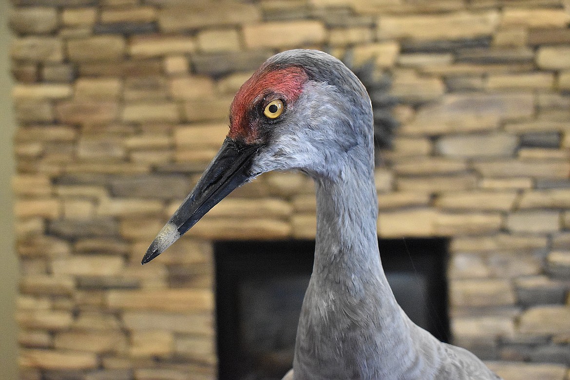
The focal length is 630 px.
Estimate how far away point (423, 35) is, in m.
1.81
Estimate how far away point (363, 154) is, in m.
0.76
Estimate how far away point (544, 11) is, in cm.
177.8
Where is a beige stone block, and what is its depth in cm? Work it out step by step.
Location: (439, 26)
Endpoints: (378, 28), (498, 23)
Apparent size = sqrt((498 - 378)^2 + (28 - 23)^2) = 120 px
Physical size ≈ 34.0 cm
Distance = focal length * physical size / apparent size = 630 * 34.0 / 120 = 178.5 cm
